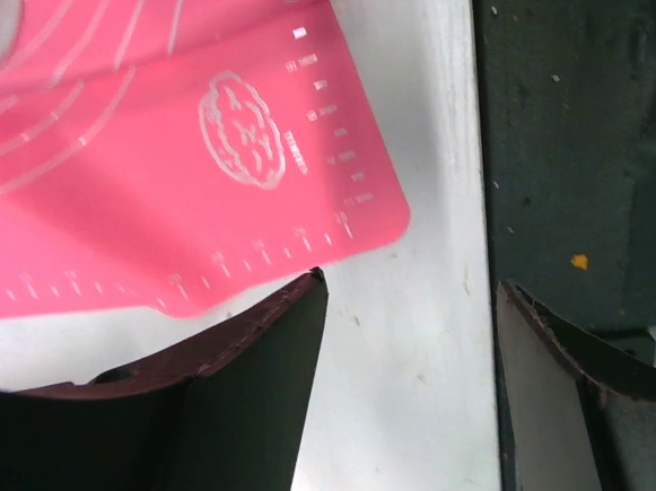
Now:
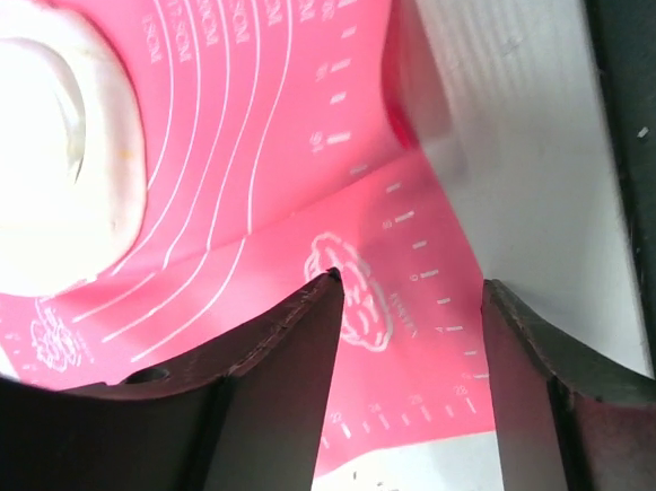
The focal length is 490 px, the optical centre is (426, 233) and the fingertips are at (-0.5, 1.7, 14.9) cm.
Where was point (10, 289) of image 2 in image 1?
out of view
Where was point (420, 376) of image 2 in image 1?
[305, 210]
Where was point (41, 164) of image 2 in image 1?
out of view
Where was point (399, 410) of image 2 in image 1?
[282, 244]
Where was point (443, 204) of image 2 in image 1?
[345, 55]
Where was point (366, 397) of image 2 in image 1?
[249, 234]
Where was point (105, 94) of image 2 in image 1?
out of view
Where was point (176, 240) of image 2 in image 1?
[73, 56]
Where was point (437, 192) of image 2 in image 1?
[340, 43]
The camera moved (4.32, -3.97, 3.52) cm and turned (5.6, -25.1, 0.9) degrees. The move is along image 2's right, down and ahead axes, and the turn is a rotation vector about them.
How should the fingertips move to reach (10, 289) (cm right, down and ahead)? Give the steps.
Same point in image 1: out of view, so can't triangulate
Depth by eye ~ 16.4 cm
Right of the camera ~ -14.1 cm
Down from the camera ~ 1.9 cm
Offset = (right, down, depth) - fingertips = (-14.1, 1.9, 16.4) - (-0.5, 1.7, 14.9) = (-13.6, 0.2, 1.5) cm
Between the fingers? no
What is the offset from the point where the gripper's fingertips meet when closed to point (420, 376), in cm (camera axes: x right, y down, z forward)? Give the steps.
Same point in image 1: (305, 210)
Lens distortion: small
Corrected for the turn = (305, 210) rotated by (-5.6, 25.1, -0.9) degrees = (523, 259)
Disparity in y = 259 - 376 = -117 px
Pixels from centre = 259 - 233 = 26 px
Depth = (focal length * move down - pixels from centre * move ahead) / disparity = (490 * (-3.97) - 26 * 3.52) / (-117) = (-1945.3 - 91.52) / (-117) = -2036.82 / (-117) = 17.4 cm
Right of the camera = (x - centre x) * depth / focal length = (420 - 426) * 17.4 / 490 = -0.2 cm
Down from the camera = (y - centre y) * depth / focal length = (376 - 233) * 17.4 / 490 = 5.1 cm
Offset = (right, down, depth) - fingertips = (-0.2, 5.1, 17.4) - (-0.5, 1.7, 14.9) = (0.3, 3.4, 2.5) cm
Between the fingers? no
